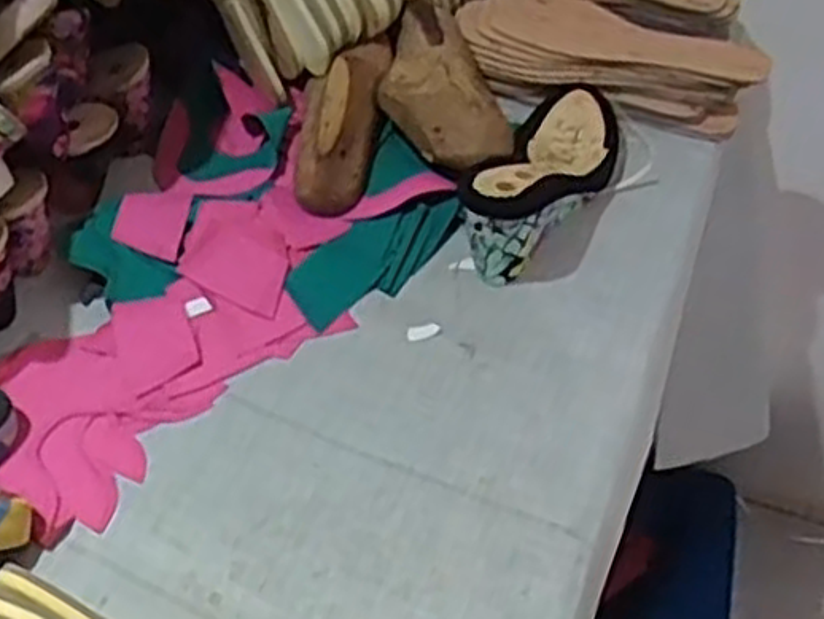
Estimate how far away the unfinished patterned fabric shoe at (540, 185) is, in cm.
82.2
